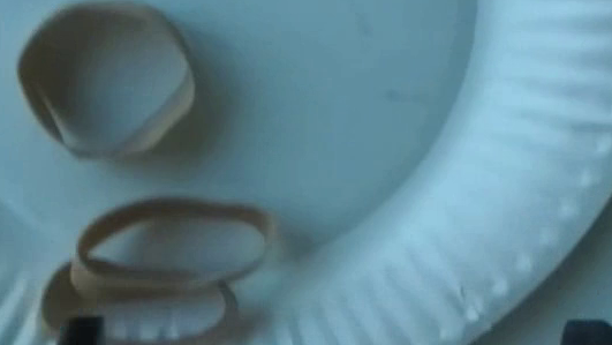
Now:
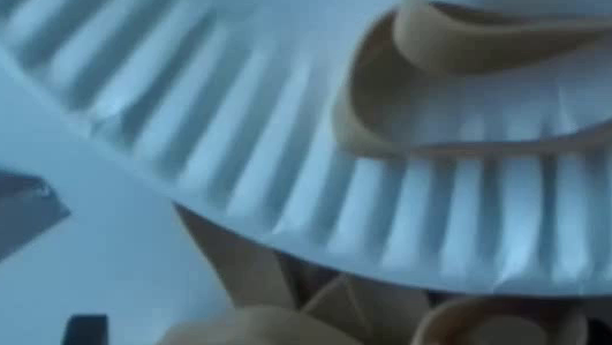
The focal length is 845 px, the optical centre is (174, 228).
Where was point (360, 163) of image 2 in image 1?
[49, 343]
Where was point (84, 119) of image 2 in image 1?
out of view
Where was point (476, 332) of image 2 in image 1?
out of view
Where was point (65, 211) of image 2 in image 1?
out of view
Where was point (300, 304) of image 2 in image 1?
out of view
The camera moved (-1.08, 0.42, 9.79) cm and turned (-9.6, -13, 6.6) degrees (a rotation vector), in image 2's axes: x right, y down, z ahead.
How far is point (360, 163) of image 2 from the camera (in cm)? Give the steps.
In image 1: (49, 343)
Lens distortion: small
With the camera's turn undone = (49, 343) rotated by (9.6, 13, -6.6) degrees = (248, 203)
Parallax in x = 248 − 360 = -112 px
Pixels from centre = 248 − 174 = 74 px
Depth = (focal length × move right − pixels from centre × move ahead) ÷ parallax = (845 × (-1.08) − 74 × 9.79) ÷ (-112) = (-912.6 − 724.46) ÷ (-112) = -1637.06 ÷ (-112) = 14.6 cm
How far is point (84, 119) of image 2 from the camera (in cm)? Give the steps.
In image 1: out of view, so can't triangulate
Depth ≈ 14.2 cm
